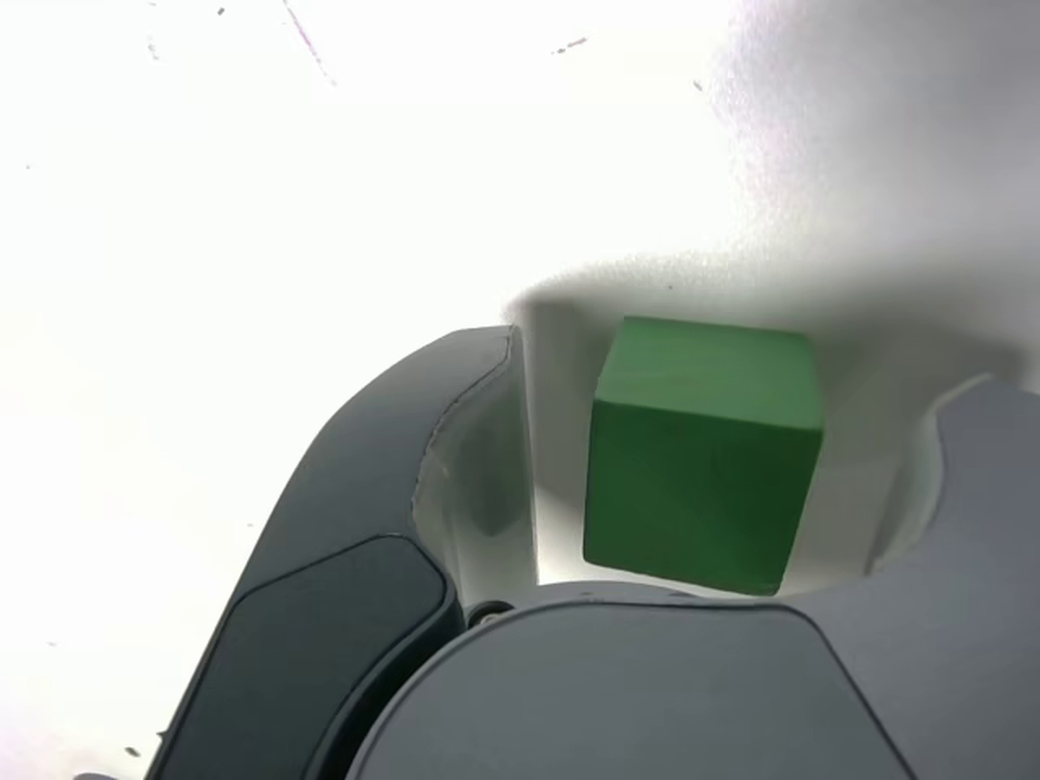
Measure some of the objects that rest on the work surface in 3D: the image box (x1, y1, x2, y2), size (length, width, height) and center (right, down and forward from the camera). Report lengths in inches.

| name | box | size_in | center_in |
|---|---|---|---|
| green cube | [583, 317, 824, 595] | [1.5, 1.4, 1.8] | [1.4, 0.4, 5.1] |

